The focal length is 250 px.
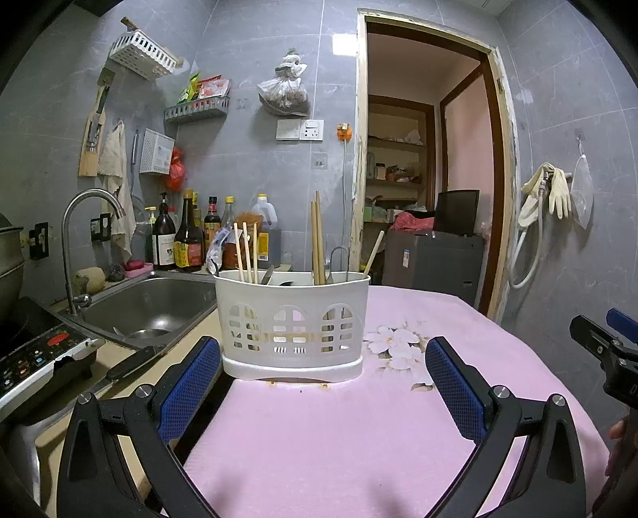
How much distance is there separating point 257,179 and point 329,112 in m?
0.373

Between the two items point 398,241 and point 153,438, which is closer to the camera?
point 153,438

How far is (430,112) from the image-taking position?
179.4cm

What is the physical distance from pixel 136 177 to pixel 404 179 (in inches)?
80.75

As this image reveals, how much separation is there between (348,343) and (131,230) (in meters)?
0.713

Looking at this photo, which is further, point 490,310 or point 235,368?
point 490,310

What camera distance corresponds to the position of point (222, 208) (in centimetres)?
86.7

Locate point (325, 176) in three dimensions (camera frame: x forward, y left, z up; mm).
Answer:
(840, -16, 333)

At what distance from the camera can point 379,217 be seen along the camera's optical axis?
2.065m

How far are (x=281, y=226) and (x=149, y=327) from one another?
1.891ft

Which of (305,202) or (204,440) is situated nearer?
(204,440)

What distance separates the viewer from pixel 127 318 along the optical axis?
503 millimetres

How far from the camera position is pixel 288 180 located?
845 millimetres

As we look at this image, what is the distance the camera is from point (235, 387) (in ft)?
0.850

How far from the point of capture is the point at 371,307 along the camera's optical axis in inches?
20.83

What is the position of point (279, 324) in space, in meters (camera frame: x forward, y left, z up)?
(0.264, 0.046, -0.061)

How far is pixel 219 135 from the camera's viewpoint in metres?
0.810

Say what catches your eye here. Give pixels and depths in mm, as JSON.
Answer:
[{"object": "pink tablecloth", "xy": [359, 438], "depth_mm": 192}, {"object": "white utensil caddy", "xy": [292, 323], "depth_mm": 264}]
